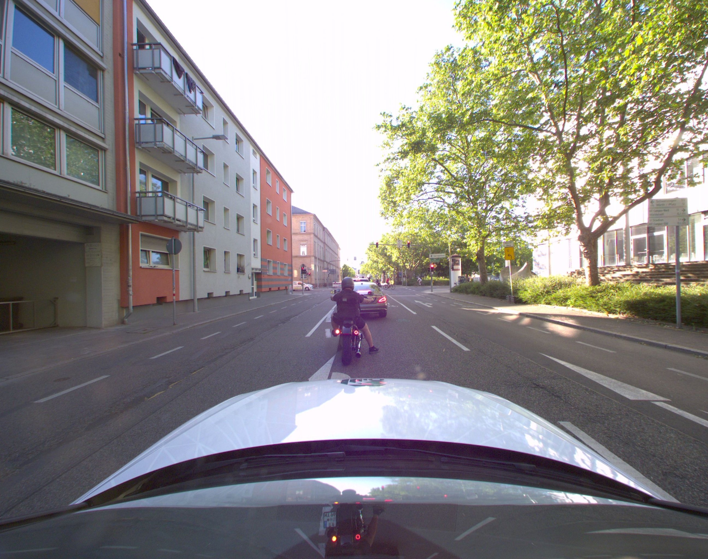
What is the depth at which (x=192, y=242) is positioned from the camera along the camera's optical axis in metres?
13.2

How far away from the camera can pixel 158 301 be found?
11.4m

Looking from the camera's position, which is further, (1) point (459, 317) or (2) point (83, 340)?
(1) point (459, 317)

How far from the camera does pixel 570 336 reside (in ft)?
22.8

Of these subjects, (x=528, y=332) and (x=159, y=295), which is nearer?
(x=528, y=332)

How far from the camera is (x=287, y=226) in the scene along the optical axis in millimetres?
30045

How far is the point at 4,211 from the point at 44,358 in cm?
429

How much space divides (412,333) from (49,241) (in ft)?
41.1

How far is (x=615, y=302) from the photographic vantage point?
30.2 ft

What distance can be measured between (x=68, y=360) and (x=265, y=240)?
1829 cm

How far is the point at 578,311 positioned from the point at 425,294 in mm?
16090

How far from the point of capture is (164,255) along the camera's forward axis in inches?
480

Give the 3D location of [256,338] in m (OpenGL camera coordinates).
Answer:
(-2.87, -1.67, -7.43)

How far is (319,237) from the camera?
55.6 m

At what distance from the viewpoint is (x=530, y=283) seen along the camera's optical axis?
14.2 m

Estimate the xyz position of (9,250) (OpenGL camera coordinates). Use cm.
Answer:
(-1199, 94, -909)

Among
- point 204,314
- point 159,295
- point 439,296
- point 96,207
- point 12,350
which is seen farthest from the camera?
point 439,296

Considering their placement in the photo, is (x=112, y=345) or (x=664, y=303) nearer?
(x=112, y=345)

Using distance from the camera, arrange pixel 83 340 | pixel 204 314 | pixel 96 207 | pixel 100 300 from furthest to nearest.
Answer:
1. pixel 204 314
2. pixel 100 300
3. pixel 96 207
4. pixel 83 340

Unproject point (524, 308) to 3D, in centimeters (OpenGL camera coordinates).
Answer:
(781, -140, -1249)

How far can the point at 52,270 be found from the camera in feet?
29.8

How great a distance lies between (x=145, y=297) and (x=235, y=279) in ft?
24.2

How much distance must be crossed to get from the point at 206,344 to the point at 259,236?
16.7 metres
